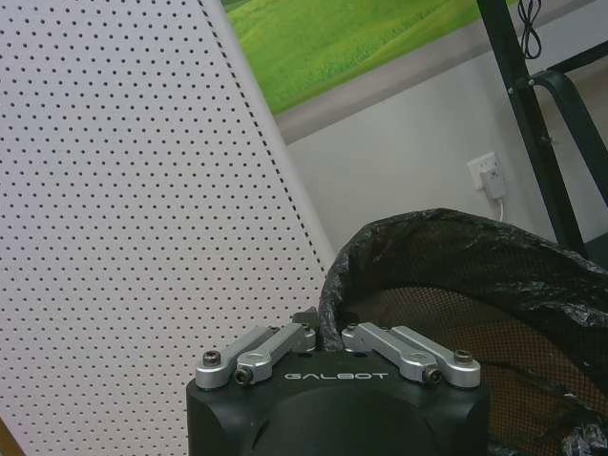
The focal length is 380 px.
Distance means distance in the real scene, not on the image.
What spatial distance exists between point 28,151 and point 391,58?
0.88 metres

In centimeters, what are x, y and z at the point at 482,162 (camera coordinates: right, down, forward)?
(51.1, -18.6, 107.5)

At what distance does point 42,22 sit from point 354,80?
29.17 inches

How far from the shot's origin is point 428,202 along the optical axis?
3.542 feet

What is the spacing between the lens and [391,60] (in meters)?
1.03

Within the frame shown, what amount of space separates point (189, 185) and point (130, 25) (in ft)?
0.71

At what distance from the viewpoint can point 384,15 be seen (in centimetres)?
101.3

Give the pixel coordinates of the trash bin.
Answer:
(456, 286)

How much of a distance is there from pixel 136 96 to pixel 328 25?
691 mm

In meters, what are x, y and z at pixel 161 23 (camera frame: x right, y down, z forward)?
(-0.185, -0.266, 0.490)

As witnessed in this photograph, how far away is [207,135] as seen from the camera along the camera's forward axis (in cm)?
51.6

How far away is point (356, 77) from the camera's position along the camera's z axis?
1034 mm

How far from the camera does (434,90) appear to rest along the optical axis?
1048 millimetres

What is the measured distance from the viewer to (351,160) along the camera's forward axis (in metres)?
1.07

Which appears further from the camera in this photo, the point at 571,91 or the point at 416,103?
the point at 416,103

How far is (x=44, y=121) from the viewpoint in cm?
50.1

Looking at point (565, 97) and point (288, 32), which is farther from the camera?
point (288, 32)

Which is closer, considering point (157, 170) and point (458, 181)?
point (157, 170)
